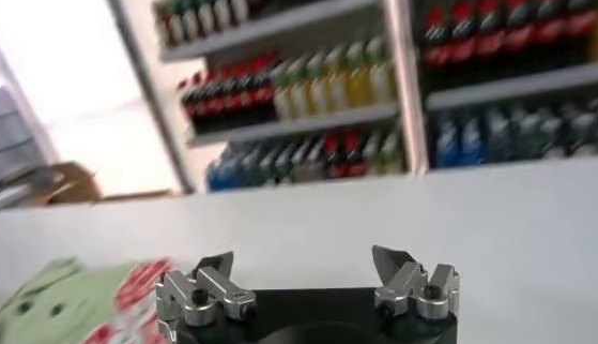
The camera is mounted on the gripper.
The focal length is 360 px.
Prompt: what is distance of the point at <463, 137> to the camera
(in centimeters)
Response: Around 119.0 cm.

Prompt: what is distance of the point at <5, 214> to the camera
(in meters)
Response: About 0.923 m.

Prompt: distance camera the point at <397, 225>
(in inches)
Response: 16.7 in from the camera.

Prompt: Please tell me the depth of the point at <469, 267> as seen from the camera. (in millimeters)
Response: That's 334 mm.

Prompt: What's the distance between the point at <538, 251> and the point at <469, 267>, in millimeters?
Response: About 65 mm.

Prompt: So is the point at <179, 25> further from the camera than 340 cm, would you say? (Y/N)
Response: N

